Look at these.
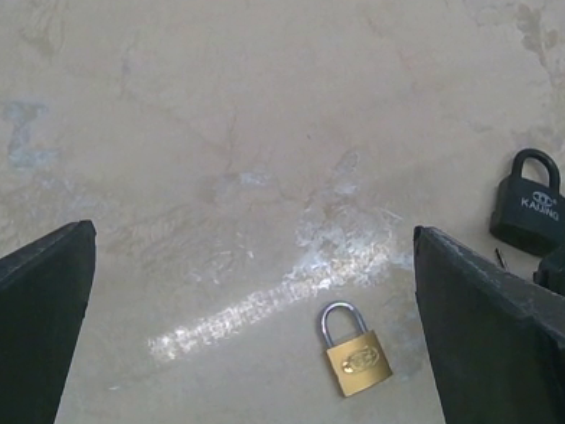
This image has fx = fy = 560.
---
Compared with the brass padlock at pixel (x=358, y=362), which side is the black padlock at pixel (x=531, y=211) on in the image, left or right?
Right
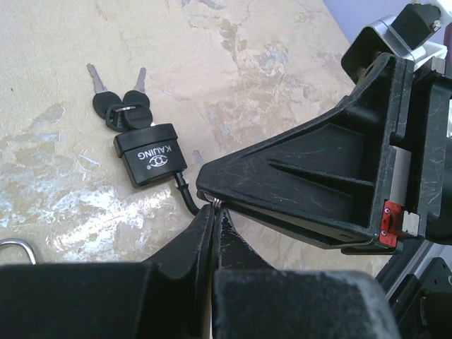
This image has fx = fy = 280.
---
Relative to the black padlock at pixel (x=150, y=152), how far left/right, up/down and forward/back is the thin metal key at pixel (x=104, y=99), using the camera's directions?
0.050 meters left / 0.053 meters up / 0.017 meters forward
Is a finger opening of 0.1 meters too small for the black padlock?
No
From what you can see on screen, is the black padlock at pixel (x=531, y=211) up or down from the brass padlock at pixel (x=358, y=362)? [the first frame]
Up
